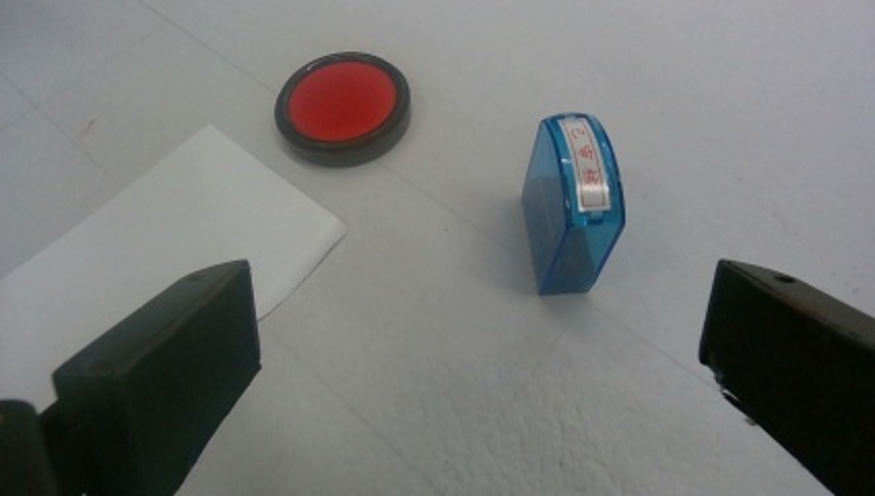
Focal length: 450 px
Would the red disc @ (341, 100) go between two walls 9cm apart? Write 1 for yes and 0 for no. 1
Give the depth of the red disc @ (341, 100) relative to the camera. Its depth is about 22.8cm.
